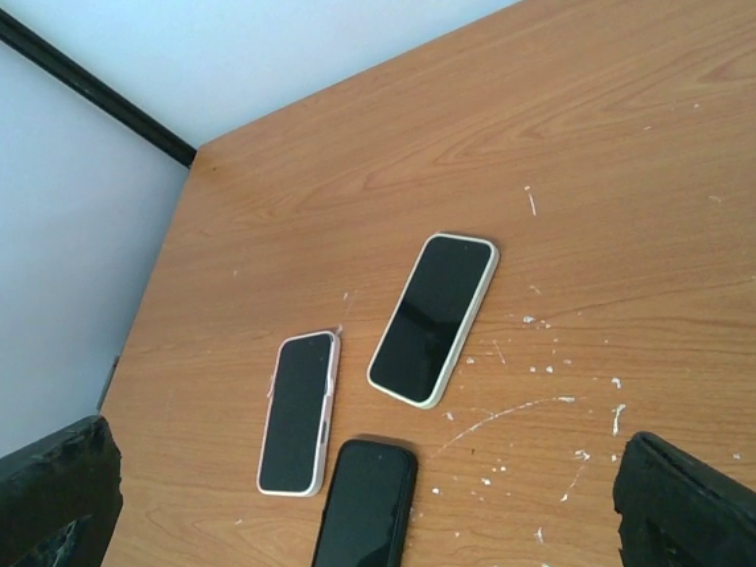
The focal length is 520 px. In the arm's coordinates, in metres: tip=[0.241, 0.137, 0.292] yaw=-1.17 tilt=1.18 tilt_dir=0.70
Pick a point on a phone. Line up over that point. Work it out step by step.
Phone: at (420, 345)
Going straight down, the gripper lands at: (667, 561)
Error right in the image ≈ -0.139 m
Error up in the image ≈ 0.165 m
Image right, in the arm's axes = (cos(yaw), sin(yaw)) = (cos(-1.17), sin(-1.17)) = (0.390, -0.921)
Image up, in the arm's axes = (-sin(yaw), cos(yaw)) = (0.921, 0.390)
Move = error right × image right + error up × image up = -0.139 × (0.390, -0.921) + 0.165 × (0.921, 0.390) = (0.098, 0.192) m
New position = tip + move = (0.241, 0.137) + (0.098, 0.192) = (0.339, 0.329) m
Length of the move = √(0.098² + 0.192²) = 0.216 m
Already lined up (within 0.02 m)? 0.216 ≥ 0.02, so no
